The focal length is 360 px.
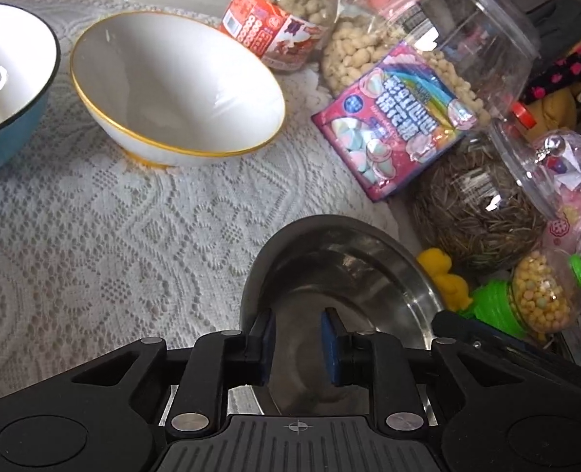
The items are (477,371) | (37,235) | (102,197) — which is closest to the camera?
(477,371)

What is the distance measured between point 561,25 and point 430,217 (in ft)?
4.122

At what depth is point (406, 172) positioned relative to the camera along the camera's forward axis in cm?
34.6

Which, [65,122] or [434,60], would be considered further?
[434,60]

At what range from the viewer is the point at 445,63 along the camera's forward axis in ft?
1.165

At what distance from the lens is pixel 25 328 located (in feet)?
0.554

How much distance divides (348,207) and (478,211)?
0.130 metres

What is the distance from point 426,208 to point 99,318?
1.029 ft

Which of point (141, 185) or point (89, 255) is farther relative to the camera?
point (141, 185)

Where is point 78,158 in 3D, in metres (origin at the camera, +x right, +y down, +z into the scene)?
(-0.161, -0.058, 0.237)

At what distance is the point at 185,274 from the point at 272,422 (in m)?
0.198

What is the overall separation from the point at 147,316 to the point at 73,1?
0.370m

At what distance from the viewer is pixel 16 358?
0.157m

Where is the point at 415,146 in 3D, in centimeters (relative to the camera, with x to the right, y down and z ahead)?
(12.4, -8.9, 33.8)

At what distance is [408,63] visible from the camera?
0.331m

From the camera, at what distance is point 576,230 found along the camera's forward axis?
327 mm

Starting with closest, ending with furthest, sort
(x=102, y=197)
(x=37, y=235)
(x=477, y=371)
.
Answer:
(x=477, y=371), (x=37, y=235), (x=102, y=197)

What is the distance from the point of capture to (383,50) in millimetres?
366

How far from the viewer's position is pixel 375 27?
1.204 ft

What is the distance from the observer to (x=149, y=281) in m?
0.230

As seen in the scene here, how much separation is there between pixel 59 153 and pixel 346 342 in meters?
0.247

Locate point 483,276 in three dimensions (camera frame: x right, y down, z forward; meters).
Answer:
(0.211, 0.045, 0.356)
